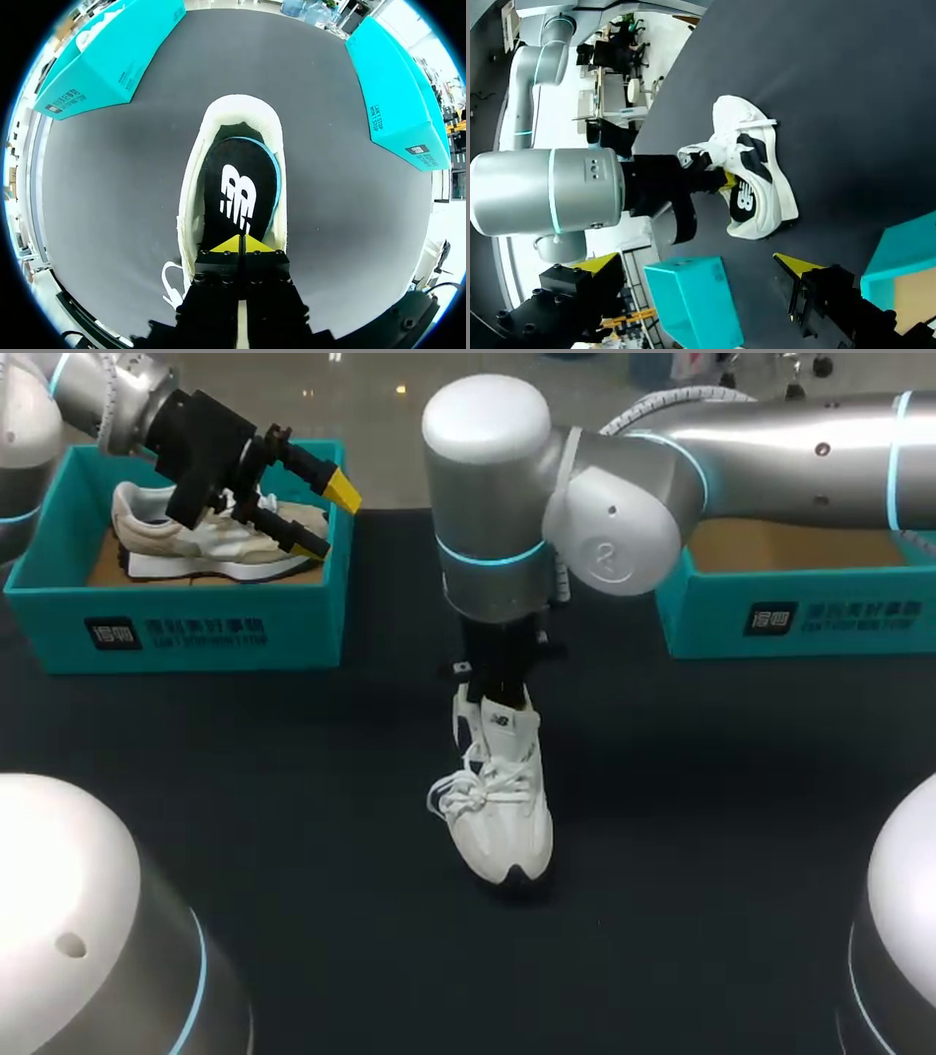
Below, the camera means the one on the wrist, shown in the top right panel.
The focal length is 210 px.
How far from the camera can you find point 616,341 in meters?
2.20

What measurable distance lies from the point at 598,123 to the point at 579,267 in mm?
2309

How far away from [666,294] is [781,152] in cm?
73.0

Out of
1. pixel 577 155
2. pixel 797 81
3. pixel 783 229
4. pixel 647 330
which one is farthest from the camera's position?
pixel 647 330

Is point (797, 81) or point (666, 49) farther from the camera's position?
point (666, 49)

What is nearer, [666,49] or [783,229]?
[783,229]

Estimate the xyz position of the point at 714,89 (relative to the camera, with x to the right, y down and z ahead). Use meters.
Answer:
(0.031, -0.217, 0.500)

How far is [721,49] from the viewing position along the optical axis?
0.46 m

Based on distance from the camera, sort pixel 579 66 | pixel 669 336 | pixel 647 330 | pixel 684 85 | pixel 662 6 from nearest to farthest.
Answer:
pixel 684 85 < pixel 662 6 < pixel 647 330 < pixel 669 336 < pixel 579 66

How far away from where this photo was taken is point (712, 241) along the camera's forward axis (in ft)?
1.87

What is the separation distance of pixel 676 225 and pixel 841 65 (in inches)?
12.97

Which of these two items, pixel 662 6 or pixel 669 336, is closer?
pixel 662 6

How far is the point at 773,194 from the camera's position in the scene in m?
0.32

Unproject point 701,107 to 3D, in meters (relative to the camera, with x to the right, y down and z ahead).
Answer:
(-0.005, -0.185, 0.560)

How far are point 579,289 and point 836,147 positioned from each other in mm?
335

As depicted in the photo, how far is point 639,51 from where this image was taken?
309.6cm

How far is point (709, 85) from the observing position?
0.52 metres

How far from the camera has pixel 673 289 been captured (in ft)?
2.55

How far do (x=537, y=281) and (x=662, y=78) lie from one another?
136.56 inches

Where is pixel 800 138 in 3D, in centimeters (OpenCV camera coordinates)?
(16.5, -6.1, 32.2)

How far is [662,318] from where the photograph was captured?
27.56 inches

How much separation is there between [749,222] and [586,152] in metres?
0.25

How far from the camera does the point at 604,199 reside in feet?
0.64
